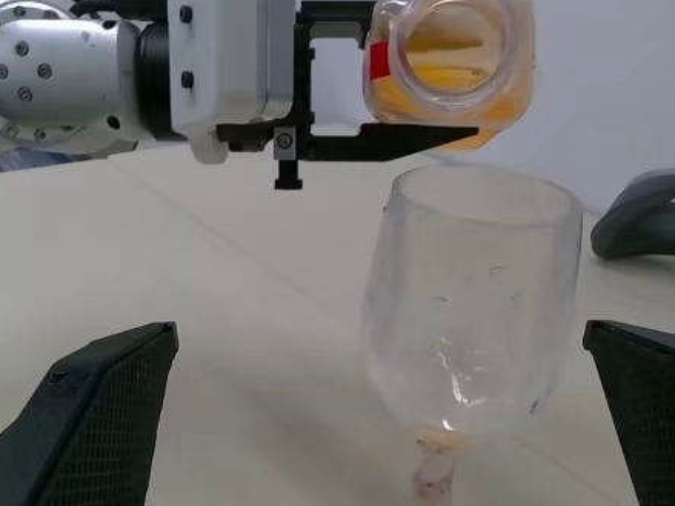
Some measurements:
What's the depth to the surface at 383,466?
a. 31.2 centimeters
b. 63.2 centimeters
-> a
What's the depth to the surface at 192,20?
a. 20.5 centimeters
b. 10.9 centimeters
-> a
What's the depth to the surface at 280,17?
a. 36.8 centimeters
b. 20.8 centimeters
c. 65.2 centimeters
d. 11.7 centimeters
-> b
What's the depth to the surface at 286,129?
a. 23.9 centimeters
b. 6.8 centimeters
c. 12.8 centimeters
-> a
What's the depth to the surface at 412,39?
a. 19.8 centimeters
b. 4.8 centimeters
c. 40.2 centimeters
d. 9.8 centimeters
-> a
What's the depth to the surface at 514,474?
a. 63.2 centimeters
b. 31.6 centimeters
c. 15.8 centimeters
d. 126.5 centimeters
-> b
